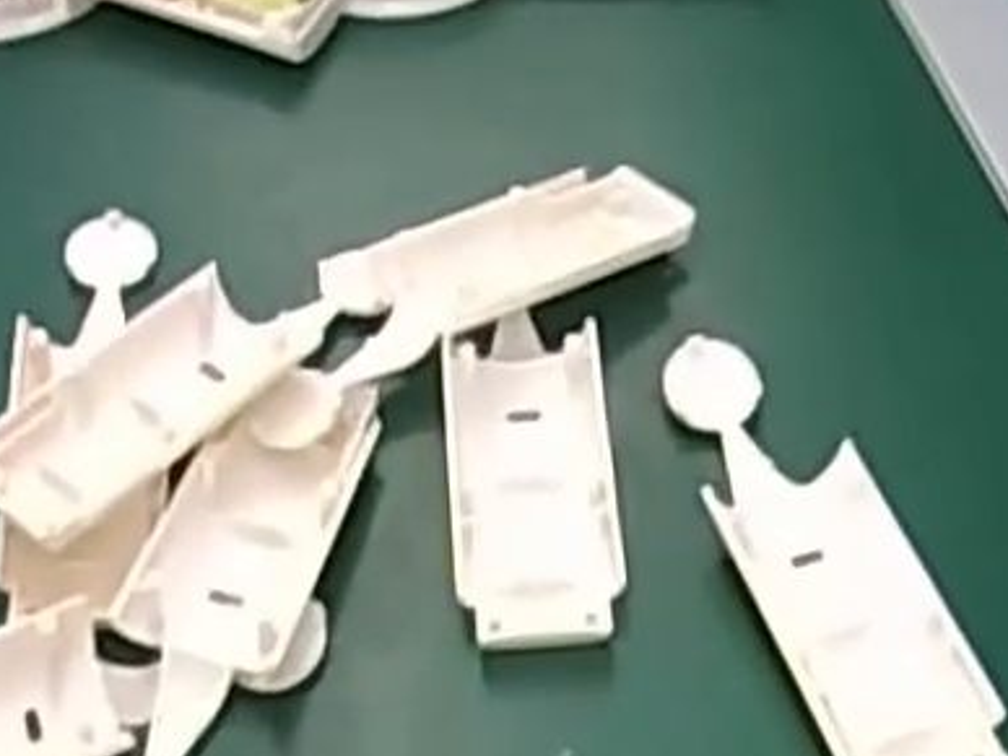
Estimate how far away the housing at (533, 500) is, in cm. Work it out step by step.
Edge pixels: (518, 313), (546, 647)
Actual size ≈ 8.3 cm
Size in pixels = √((546 - 518)² + (647 - 313)²) = 335 px
Focal length ≈ 1840 px
Distance = focal length · actual size / size in pixels = 1840 · 8.3 / 335 = 45.6 cm
